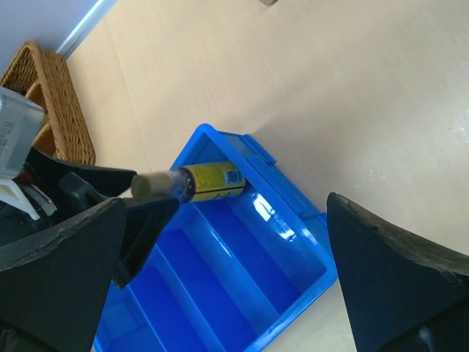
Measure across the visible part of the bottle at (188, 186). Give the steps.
Actual span ≈ 3.4 cm
Edges: (186, 166), (190, 201)
Span in pixels = √((190 − 186)² + (201 − 166)²) = 35 px
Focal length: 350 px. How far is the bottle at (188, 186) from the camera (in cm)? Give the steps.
Distance = focal length × actual span ÷ span in pixels = 350 × 3.4 ÷ 35 = 34.0 cm
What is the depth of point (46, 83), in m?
0.605
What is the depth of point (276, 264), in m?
0.391
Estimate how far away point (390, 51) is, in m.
0.333
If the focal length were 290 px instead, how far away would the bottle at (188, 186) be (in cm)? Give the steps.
Distance = focal length × actual span ÷ span in pixels = 290 × 3.4 ÷ 35 = 28.2 cm
